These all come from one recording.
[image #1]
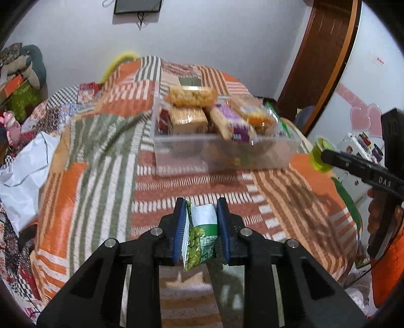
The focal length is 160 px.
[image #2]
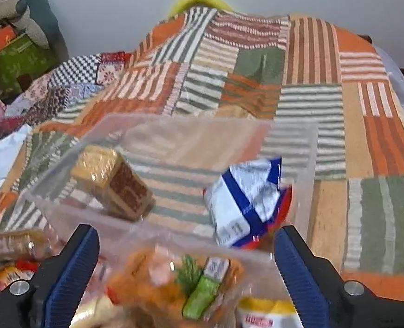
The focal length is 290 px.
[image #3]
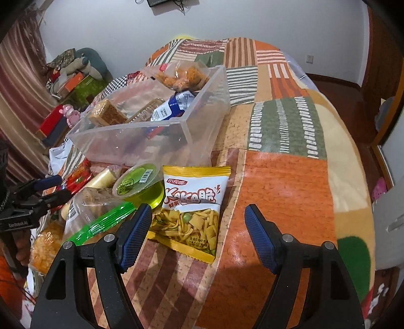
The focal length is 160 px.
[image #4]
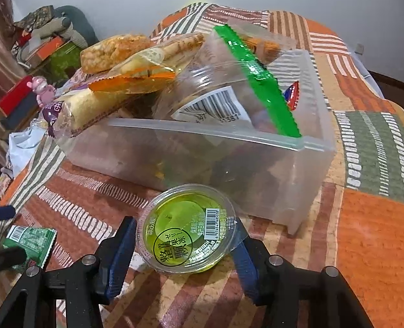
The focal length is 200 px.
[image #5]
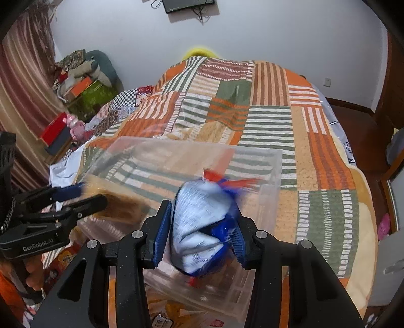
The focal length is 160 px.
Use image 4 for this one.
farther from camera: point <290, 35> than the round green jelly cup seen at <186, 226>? Yes.
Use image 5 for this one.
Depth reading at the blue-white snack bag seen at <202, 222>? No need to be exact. Roughly 4 inches from the viewpoint.
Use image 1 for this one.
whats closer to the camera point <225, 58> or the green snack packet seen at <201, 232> The green snack packet seen at <201, 232>, by the look of it.
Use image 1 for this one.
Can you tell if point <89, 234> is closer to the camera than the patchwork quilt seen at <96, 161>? Yes.
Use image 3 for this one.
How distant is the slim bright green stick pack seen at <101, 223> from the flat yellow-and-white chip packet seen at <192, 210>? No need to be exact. Just about 3 inches.
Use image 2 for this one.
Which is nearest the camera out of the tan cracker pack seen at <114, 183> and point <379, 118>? The tan cracker pack seen at <114, 183>, it seems.
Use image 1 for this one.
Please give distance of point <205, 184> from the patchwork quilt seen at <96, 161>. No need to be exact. About 8 inches, straight-line.
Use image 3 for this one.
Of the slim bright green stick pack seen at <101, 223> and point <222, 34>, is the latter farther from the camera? Yes.
